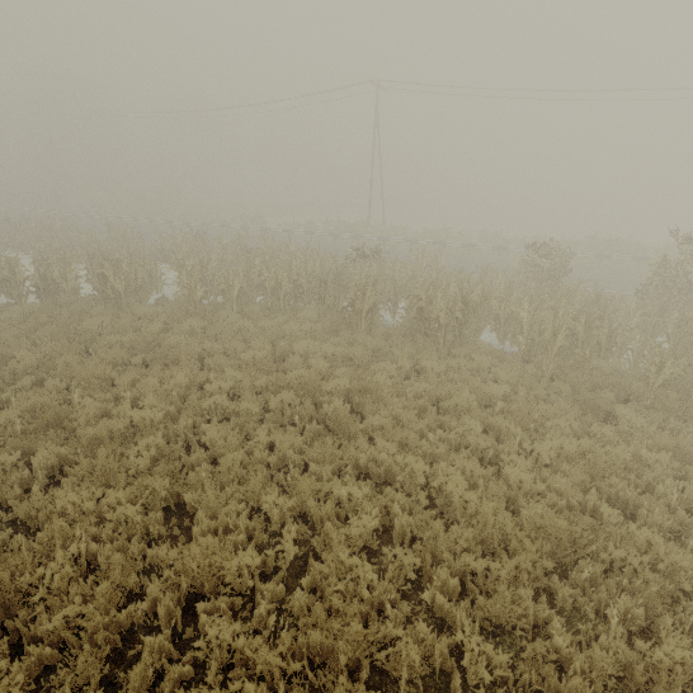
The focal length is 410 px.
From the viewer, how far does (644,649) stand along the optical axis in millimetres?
4053

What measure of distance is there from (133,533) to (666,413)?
402 inches

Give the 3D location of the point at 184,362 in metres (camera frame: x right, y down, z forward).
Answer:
(-3.87, 0.37, 9.64)

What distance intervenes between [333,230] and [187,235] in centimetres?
1401

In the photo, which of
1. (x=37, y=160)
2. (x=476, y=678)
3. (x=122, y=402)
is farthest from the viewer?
(x=37, y=160)

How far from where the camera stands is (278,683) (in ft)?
12.7

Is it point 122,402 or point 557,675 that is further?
point 122,402

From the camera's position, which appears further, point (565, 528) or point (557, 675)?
point (565, 528)

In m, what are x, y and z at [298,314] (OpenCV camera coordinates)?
(-1.56, -1.07, 13.23)

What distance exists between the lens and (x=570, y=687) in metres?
3.83

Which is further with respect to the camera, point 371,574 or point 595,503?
point 595,503

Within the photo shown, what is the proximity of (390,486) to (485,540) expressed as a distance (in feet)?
5.33

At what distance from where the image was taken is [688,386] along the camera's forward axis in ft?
32.9

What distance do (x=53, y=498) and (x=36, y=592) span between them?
4.55ft

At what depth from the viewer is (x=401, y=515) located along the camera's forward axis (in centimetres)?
568

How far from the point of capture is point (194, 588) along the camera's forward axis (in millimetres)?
4885

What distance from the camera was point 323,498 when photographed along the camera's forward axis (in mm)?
6000

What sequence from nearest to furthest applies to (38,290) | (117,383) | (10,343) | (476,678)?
(476,678), (117,383), (10,343), (38,290)

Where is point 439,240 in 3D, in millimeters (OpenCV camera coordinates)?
(6770, -7727, 29482)

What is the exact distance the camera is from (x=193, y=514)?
5.93 metres
